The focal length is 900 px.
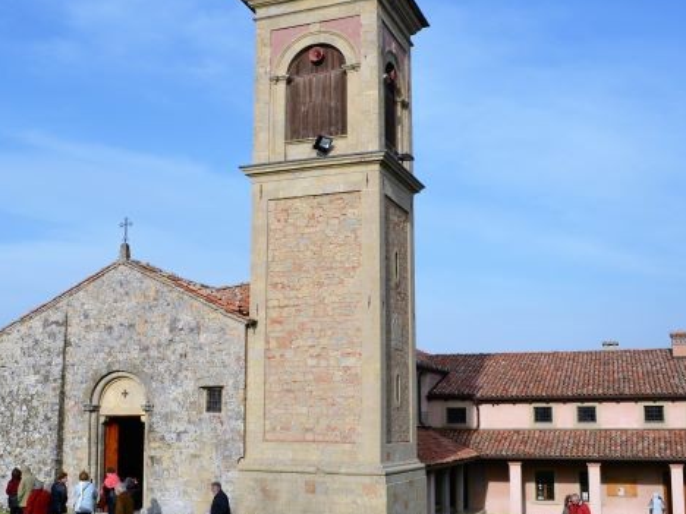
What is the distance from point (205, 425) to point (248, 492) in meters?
2.21

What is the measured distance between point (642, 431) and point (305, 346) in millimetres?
16399

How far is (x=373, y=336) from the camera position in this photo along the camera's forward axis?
23.4 meters

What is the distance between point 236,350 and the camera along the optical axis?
2456cm

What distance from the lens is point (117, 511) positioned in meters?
17.8

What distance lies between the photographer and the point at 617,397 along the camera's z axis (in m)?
34.6

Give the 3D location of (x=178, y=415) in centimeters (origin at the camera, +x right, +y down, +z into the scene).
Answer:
(-454, 435, 2480)

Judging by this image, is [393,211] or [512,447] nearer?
[393,211]

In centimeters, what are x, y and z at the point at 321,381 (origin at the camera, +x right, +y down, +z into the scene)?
(-56, 326, 2373)

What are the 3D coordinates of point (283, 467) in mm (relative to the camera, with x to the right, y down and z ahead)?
(-1536, 5445, 23363)

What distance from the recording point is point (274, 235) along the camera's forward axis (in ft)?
82.1

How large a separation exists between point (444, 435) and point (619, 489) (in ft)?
21.9

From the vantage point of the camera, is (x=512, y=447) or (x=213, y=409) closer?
(x=213, y=409)

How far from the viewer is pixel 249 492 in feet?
77.3

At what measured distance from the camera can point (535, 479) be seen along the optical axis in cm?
3523

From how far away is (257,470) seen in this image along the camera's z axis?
77.4 feet

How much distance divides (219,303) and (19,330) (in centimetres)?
662

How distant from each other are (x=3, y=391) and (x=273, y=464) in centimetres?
899

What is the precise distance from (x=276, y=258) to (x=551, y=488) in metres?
16.6

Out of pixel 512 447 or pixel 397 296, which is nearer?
pixel 397 296

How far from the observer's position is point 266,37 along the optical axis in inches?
1035
